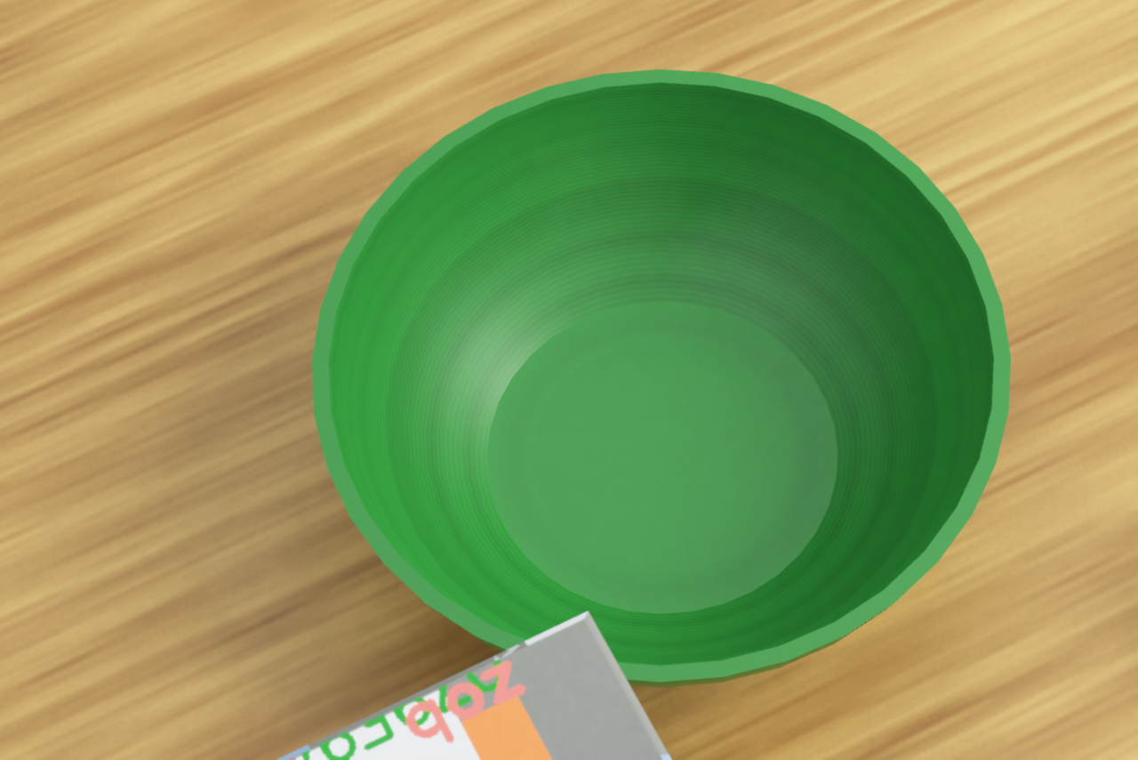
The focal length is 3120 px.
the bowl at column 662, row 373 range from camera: 59.5 centimetres
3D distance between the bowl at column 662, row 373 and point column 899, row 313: 4.7 centimetres
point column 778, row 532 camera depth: 57.8 centimetres
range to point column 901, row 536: 55.9 centimetres
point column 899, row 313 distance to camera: 58.1 centimetres
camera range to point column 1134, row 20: 63.6 centimetres
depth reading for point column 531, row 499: 58.3 centimetres
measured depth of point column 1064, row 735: 56.1 centimetres
